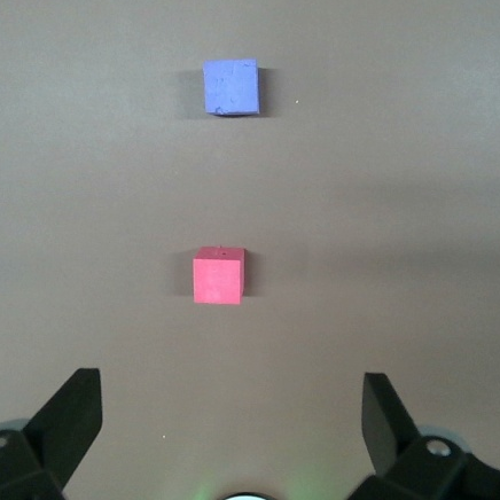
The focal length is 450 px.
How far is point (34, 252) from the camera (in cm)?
62.9
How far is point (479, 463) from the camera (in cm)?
11.0
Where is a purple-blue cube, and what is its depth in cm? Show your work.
Position in the image: (233, 87)
Edge pixels: (203, 88), (259, 86)
Apparent size = √((259 - 203)² + (88 - 86)²) = 56 px
True size ≈ 6.5 cm
Distance = focal length · true size / apparent size = 450 · 6.5 / 56 = 52.2 cm
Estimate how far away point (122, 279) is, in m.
0.632
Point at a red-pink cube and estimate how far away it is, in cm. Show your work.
Position in the image: (219, 275)
Edge pixels: (219, 247), (219, 304)
Apparent size = 304 - 247 = 57 px
True size ≈ 7.7 cm
Distance = focal length · true size / apparent size = 450 · 7.7 / 57 = 60.8 cm
